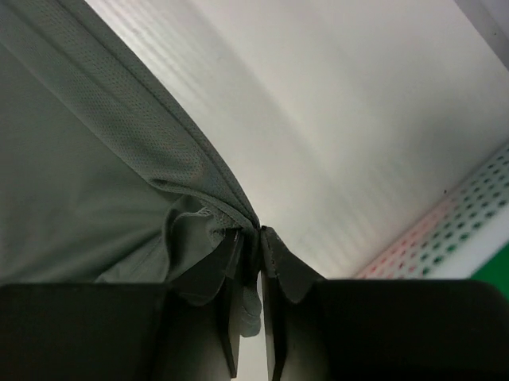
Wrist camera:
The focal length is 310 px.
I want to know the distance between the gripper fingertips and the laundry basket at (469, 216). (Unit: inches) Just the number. 5.0
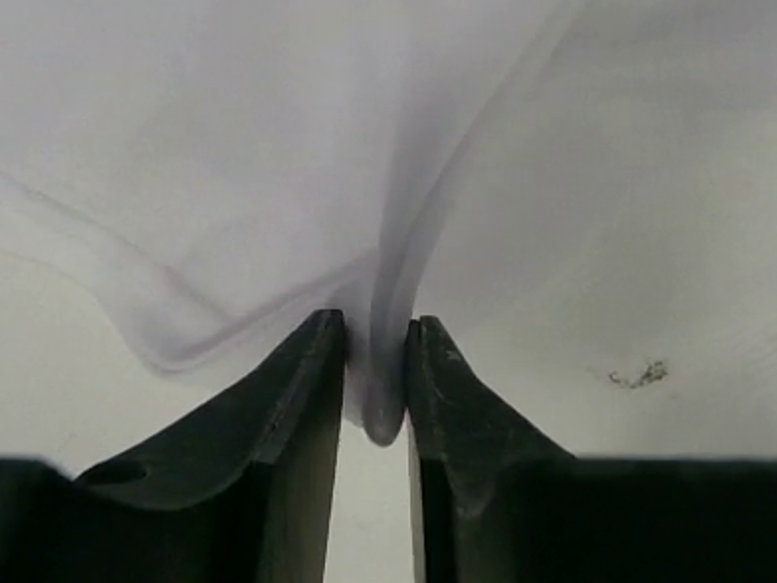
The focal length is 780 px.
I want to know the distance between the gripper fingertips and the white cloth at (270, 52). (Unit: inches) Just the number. 2.7
